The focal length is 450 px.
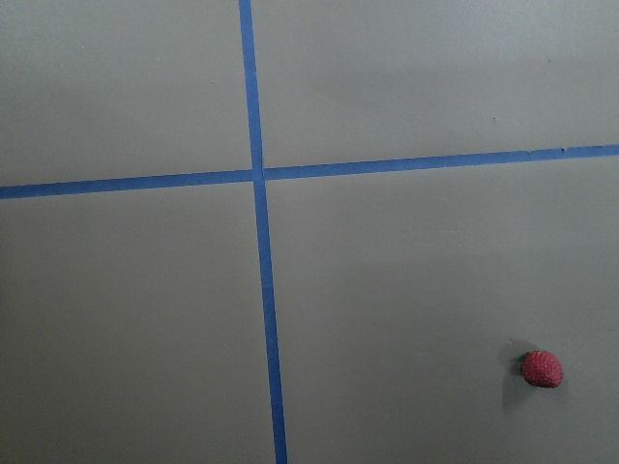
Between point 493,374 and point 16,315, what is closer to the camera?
point 16,315

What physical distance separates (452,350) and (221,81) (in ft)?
0.976

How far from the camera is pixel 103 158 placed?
364 mm

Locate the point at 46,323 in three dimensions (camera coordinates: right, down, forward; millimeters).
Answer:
(-212, 72, 362)

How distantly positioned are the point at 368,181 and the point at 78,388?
0.955ft

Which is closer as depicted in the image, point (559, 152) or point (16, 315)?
point (16, 315)

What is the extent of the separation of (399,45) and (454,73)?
0.052 m

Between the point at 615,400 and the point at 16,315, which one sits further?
the point at 615,400

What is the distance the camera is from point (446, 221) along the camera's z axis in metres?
0.383

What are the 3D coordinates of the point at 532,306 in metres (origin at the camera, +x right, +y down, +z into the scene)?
(0.193, 0.063, 0.390)

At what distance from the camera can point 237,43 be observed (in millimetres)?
370

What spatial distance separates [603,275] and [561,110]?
0.149m

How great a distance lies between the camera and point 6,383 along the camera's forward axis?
360 mm

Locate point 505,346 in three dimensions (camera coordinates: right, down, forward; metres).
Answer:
(0.169, 0.097, 0.388)

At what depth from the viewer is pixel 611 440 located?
39.6cm

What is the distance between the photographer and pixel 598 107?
15.41 inches

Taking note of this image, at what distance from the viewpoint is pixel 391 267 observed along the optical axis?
1.246 ft

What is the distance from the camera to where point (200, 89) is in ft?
1.208

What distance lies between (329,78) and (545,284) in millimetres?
257

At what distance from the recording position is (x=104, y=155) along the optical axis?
14.33 inches

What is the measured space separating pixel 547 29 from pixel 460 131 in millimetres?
119
